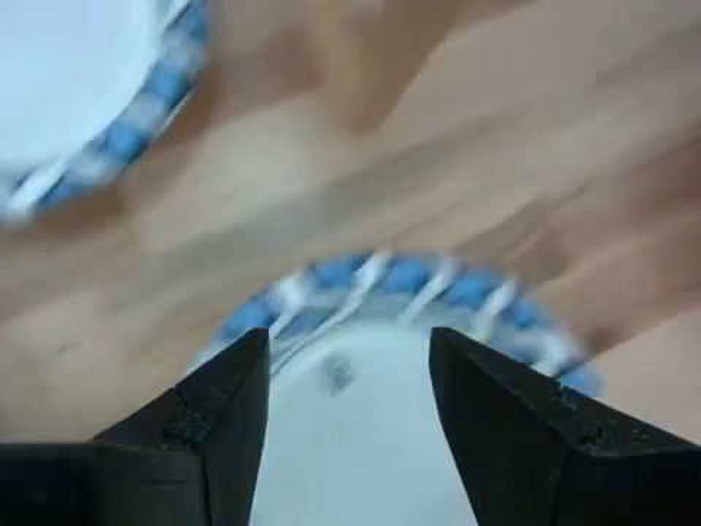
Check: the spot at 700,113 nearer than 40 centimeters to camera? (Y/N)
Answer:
Y
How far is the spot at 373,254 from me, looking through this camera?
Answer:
23.1 centimeters
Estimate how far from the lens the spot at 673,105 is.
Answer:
26.1 centimeters
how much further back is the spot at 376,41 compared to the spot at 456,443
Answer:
14.0 centimeters
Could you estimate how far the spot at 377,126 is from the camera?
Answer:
23.4 centimeters
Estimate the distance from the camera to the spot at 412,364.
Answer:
23.1 centimeters
